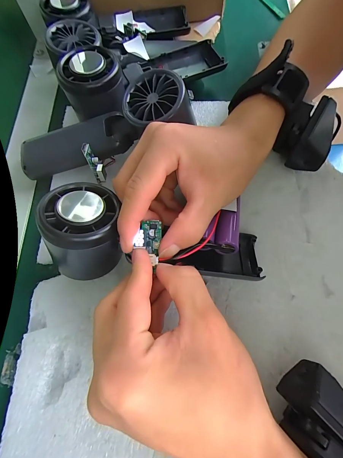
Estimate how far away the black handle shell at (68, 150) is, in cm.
22.5
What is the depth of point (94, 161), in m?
0.199
